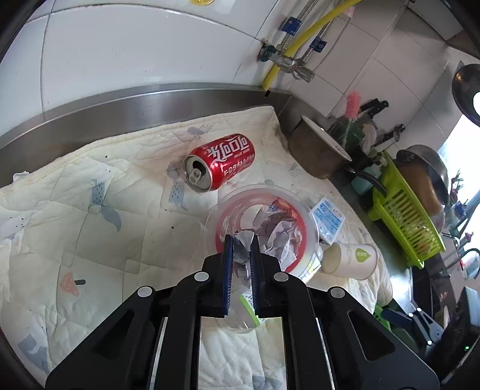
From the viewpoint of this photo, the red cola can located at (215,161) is 23.1 centimeters away.
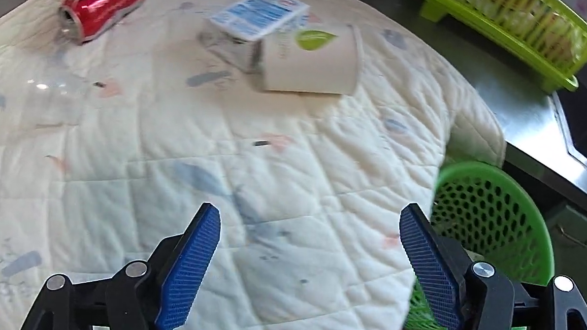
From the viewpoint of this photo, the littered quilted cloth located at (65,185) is 18.6 centimeters away.
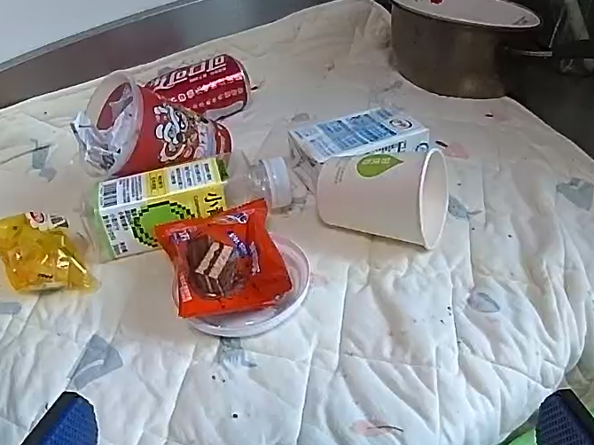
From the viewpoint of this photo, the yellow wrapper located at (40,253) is 37.5 centimeters away.
